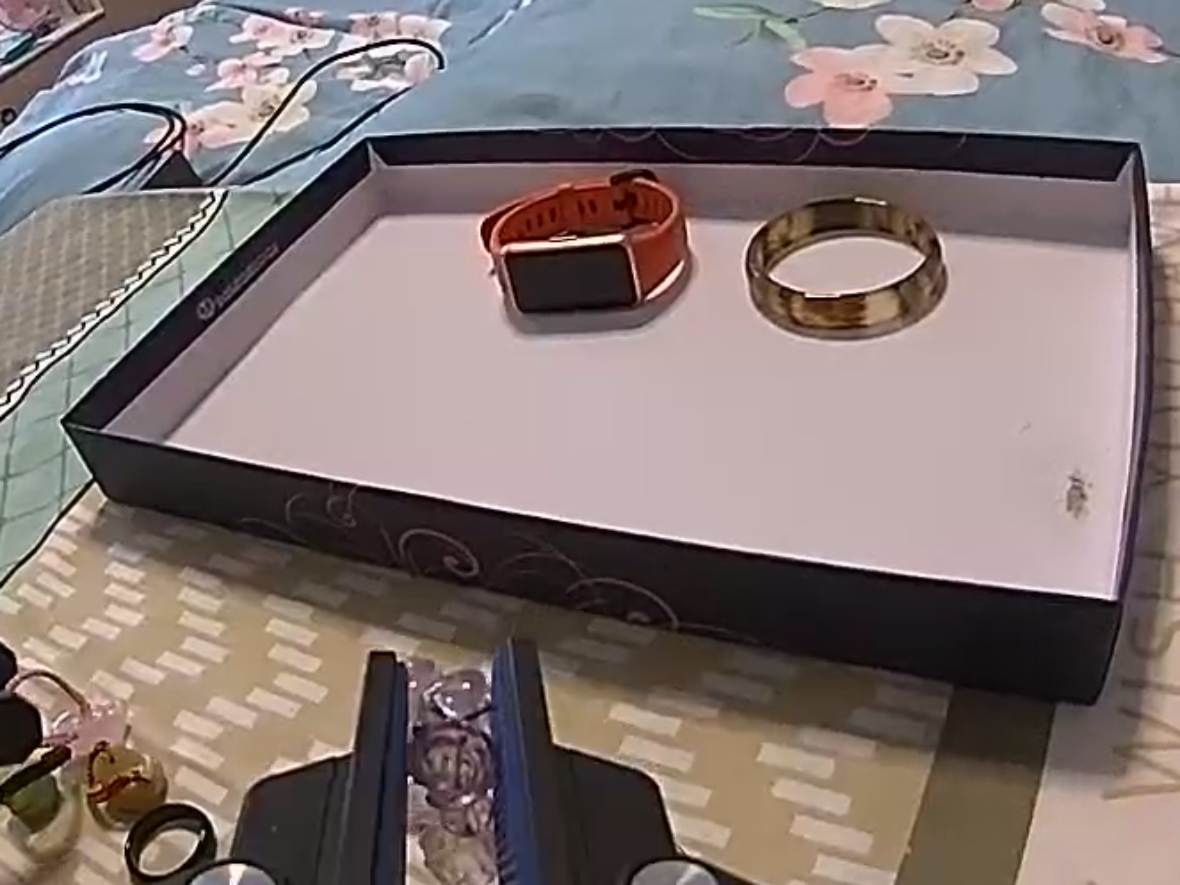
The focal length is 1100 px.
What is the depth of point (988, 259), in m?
0.308
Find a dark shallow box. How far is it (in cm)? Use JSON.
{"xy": [924, 497], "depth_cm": 24.7}
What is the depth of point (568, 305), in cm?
34.8
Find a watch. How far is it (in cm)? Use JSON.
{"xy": [588, 248], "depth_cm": 33.4}
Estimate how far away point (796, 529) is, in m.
0.252
